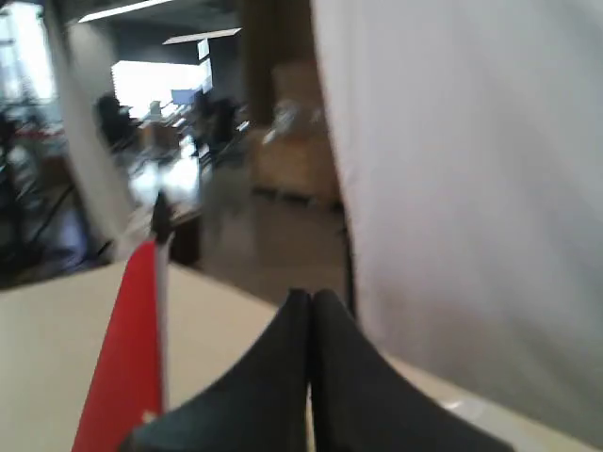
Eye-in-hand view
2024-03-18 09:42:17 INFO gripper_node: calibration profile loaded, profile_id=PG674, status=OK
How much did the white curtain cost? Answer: The photo does not show what the curtain cost, so I cannot tell.
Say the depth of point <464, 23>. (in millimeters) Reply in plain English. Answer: Point <464, 23> appears at a camera distance of 566 millimetres.
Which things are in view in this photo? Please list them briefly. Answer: A pale tabletop, a white curtain, a red pointed object, dark gripper parts, and stacked boxes.
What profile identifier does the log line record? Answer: The log line records the profile identifier PG674.
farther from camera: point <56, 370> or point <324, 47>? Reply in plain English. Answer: As for point <56, 370> and point <324, 47>, the farther away is point <324, 47>.
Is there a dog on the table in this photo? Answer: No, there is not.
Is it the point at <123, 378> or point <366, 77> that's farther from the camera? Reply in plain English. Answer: Ranking the point at <123, 378> and point <366, 77> by depth, the farther comes out as point <366, 77>.
